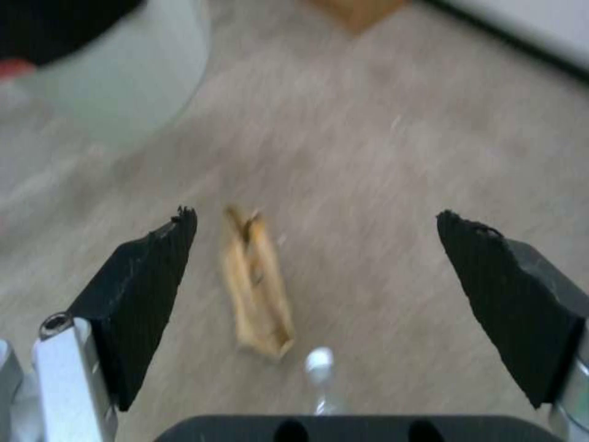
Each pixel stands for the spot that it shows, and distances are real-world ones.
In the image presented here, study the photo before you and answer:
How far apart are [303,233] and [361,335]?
162mm

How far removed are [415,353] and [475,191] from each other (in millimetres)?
329

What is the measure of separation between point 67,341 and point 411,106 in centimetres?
80.3

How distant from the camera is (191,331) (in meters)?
0.43

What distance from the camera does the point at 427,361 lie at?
435 millimetres

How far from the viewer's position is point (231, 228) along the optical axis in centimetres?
51.6

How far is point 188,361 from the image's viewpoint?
0.41 m

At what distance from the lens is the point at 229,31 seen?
856 mm

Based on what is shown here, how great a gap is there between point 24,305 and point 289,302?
0.38 m

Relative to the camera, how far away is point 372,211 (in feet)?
1.87

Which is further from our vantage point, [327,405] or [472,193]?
[472,193]

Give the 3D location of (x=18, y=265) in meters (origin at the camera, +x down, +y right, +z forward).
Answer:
(0.051, -0.421, 0.456)

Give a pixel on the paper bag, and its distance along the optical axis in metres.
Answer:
[256,287], 0.431 metres

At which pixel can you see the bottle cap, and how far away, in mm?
(320, 361), 419 mm

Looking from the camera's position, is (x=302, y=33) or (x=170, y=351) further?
(x=302, y=33)

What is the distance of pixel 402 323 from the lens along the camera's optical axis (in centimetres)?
46.1

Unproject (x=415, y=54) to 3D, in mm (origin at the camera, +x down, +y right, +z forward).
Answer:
(-369, 355, 884)

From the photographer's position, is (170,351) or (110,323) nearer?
(110,323)

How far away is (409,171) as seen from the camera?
63.2 centimetres
